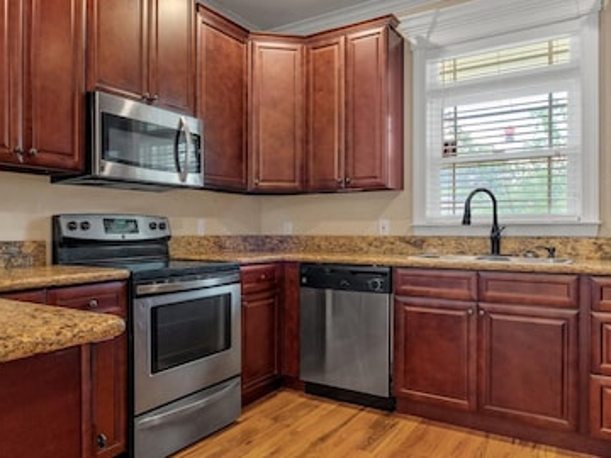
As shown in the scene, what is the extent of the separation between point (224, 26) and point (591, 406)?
2.96 m

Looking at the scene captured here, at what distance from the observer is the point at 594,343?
238cm

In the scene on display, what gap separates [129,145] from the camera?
8.08ft

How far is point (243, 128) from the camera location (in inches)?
134

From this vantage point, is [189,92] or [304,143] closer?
[189,92]

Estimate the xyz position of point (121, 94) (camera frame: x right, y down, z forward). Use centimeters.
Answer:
(-93, -68, 246)

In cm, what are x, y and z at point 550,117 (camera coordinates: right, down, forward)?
(145, -66, 308)

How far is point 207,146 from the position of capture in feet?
10.2

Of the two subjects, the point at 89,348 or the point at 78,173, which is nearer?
the point at 89,348

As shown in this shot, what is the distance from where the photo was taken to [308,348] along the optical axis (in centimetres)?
310

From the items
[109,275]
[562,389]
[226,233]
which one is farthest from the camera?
[226,233]

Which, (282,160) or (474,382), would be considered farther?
(282,160)

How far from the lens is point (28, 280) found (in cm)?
176

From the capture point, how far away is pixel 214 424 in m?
2.54

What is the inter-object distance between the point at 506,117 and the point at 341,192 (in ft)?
3.74

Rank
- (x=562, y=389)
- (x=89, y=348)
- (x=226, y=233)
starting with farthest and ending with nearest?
(x=226, y=233), (x=562, y=389), (x=89, y=348)

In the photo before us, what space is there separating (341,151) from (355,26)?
830mm

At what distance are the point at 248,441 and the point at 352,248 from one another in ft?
5.35

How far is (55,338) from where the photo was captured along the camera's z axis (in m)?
0.74

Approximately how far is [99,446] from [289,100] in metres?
2.45

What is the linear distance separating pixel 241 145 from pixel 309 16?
3.87ft

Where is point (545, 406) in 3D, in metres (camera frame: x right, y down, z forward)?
(1.16, 0.87, 2.49)

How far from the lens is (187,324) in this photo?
2.42 meters
